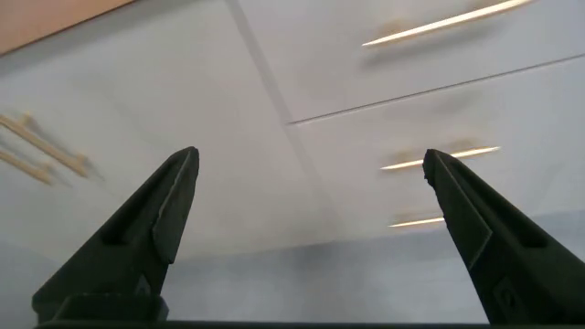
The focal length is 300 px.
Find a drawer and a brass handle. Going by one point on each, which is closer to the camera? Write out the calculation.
Drawer: at (335, 76), depth ≈ 35.3 cm
Brass handle: at (37, 173), depth ≈ 50.8 cm
Compare the depths: 35.3 < 50.8
Closer to the camera: drawer
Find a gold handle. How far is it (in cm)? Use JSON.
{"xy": [480, 14], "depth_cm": 29.5}
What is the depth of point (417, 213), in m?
0.619
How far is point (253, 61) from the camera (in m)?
0.335
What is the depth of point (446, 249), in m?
0.746
